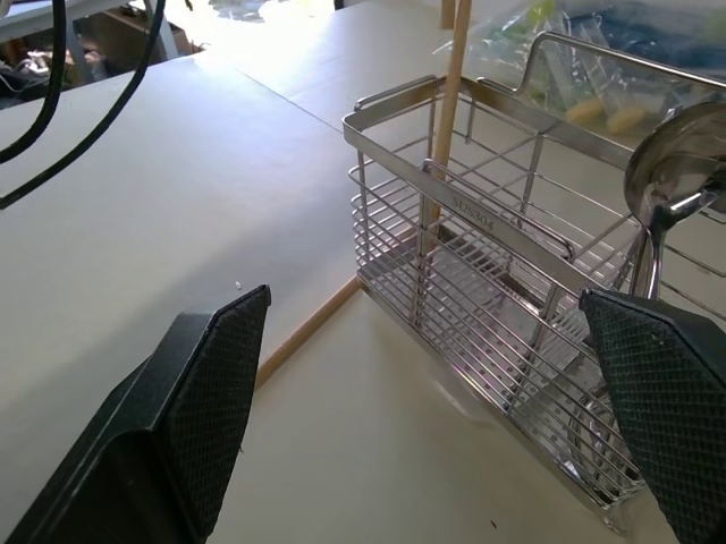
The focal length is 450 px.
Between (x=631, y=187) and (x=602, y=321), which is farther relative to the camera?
(x=631, y=187)

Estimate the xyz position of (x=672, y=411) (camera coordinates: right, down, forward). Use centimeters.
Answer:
(5.0, 2.2, 7.1)

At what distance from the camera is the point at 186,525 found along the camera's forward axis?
0.07 metres

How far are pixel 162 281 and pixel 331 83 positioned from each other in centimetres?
39.9

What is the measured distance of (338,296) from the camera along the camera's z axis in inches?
13.63

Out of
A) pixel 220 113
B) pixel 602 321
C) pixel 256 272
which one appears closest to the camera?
pixel 602 321

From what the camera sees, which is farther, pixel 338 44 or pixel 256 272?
pixel 338 44

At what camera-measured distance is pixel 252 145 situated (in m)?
0.53

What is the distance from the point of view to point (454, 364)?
298mm

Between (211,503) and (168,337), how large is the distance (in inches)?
1.08

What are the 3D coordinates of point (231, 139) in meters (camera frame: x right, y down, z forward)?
(-0.152, -0.160, 0.539)

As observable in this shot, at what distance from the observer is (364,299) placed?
35.0cm

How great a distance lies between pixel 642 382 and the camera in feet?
0.26

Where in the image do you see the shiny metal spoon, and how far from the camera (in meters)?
(668, 170), 0.178 meters

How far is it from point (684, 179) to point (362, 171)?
0.16 metres

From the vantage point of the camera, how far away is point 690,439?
0.220 feet

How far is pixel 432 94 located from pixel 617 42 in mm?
391

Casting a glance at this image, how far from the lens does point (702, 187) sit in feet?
0.58
